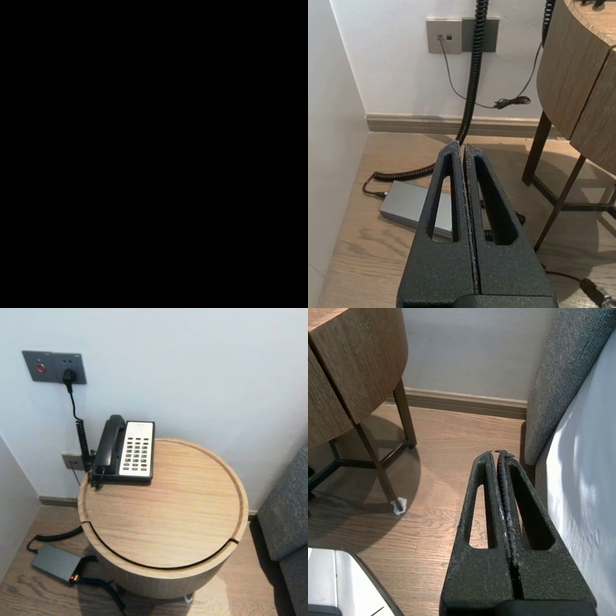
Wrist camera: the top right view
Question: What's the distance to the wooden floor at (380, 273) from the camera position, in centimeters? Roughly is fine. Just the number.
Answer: 70

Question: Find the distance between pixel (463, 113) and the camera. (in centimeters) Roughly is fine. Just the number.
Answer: 85

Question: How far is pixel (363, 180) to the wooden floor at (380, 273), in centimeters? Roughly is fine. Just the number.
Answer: 29

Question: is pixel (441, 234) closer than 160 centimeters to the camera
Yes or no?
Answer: yes

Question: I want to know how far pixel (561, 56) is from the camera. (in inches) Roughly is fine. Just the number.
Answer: 16

